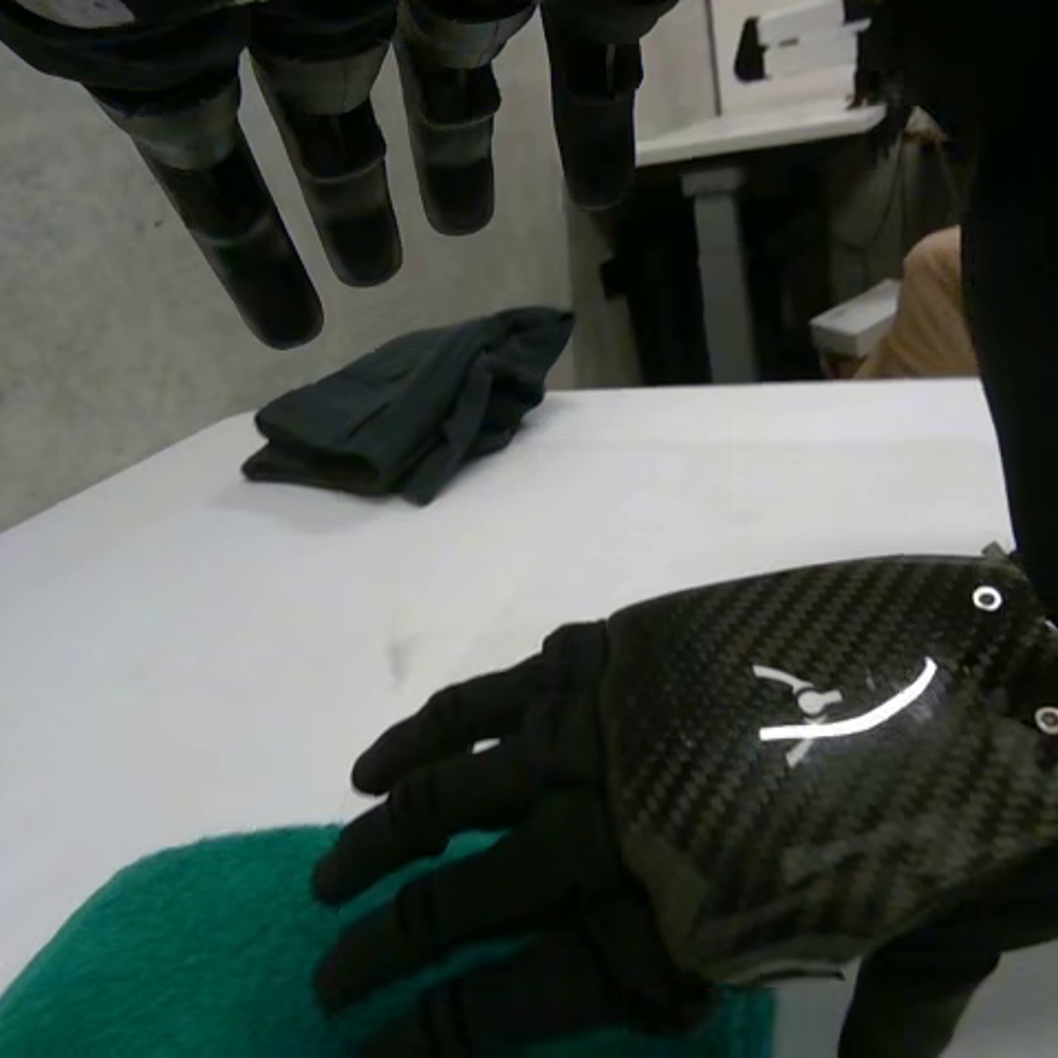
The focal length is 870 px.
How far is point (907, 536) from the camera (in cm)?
47.0
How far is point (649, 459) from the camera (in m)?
0.633
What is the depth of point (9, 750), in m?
0.432
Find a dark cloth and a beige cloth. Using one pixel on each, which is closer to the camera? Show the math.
Dark cloth: pixel (433, 402), depth ≈ 64.1 cm
Beige cloth: pixel (926, 342), depth ≈ 131.6 cm
Comparison: 64.1 < 131.6
Answer: dark cloth
